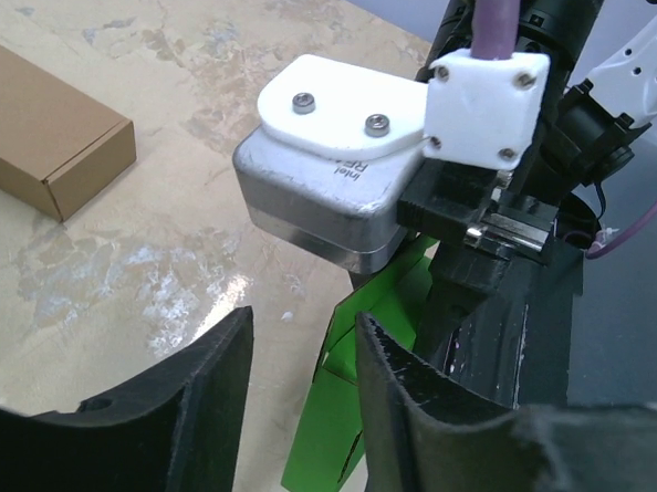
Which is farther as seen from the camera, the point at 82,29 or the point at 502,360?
the point at 82,29

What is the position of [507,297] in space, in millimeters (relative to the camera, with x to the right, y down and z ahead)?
(181, 53, 435)

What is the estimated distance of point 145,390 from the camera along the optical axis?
0.079 metres

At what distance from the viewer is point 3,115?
1.088 feet

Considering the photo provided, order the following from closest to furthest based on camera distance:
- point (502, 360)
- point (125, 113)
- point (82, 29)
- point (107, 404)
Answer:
point (107, 404), point (502, 360), point (125, 113), point (82, 29)

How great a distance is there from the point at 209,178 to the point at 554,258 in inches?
15.06

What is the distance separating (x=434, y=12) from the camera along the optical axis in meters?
0.671

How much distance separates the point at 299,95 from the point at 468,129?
0.043m

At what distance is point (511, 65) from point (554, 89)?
113mm

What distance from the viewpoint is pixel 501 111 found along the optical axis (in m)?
0.075

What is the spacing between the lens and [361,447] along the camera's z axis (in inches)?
7.11

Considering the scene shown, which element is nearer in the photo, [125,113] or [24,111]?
[24,111]

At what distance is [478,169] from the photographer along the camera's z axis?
90 mm

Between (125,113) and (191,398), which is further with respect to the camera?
(125,113)

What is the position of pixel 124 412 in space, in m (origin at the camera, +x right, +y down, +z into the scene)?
(-0.031, 0.026, 0.066)

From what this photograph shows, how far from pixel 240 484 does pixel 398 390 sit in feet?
0.859

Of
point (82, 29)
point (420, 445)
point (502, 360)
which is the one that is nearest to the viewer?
point (420, 445)

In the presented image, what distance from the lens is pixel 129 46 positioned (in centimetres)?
48.6

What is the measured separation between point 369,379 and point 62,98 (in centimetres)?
38.0

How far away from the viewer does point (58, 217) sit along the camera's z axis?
1.140 ft

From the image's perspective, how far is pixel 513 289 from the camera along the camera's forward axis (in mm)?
443

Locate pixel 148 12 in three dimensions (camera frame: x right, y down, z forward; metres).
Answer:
(-0.222, -0.288, 0.527)

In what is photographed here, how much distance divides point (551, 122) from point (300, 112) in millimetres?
118
